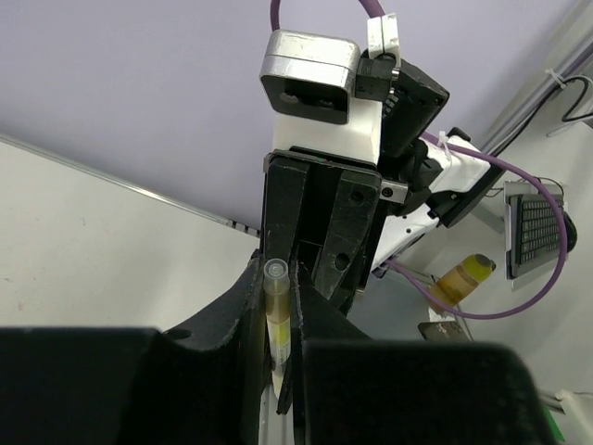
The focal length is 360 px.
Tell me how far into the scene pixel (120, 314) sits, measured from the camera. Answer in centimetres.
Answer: 53.0
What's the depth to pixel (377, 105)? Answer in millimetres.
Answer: 188
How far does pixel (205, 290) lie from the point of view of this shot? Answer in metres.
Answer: 0.636
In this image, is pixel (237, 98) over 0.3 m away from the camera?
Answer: yes
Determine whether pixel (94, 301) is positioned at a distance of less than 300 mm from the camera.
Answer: no
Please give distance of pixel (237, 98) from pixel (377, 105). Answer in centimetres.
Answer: 54.0
